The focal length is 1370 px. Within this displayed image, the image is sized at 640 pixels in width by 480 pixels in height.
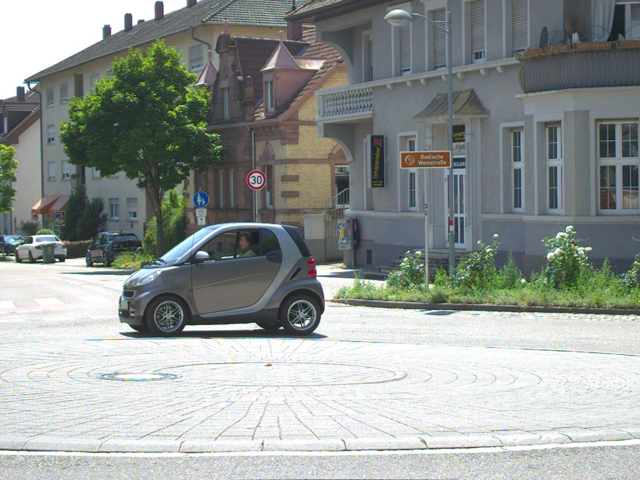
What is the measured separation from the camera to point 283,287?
61.4ft

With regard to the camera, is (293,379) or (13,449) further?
(293,379)

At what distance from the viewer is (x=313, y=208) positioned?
52.1 meters

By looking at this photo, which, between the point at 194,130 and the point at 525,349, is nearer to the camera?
the point at 525,349

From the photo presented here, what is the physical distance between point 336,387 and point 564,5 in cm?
2319

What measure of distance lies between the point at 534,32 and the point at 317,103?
18015 mm

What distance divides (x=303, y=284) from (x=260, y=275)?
654mm

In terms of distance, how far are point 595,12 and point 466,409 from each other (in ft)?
79.4

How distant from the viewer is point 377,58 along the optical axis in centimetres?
4497

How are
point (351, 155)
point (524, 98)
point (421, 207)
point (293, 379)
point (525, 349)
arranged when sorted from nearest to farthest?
point (293, 379)
point (525, 349)
point (524, 98)
point (421, 207)
point (351, 155)

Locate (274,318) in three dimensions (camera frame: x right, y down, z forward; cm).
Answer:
(-63, 106, 1874)

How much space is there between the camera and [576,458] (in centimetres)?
820

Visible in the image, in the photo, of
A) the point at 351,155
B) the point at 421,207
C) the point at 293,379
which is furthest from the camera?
the point at 351,155

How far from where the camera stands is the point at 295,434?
28.5ft

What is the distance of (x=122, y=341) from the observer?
55.9ft

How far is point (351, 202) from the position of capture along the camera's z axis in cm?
5291

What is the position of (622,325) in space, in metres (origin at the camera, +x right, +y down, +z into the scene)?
(4.71, 1.32, 21.29)

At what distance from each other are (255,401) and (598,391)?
3092mm

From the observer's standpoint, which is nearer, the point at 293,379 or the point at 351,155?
the point at 293,379

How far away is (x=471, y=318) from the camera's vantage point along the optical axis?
22.7m

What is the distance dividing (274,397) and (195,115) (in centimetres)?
4325

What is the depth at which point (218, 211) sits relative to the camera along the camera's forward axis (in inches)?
2022

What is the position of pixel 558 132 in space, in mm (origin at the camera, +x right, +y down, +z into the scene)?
(5741, -2573, 32908)
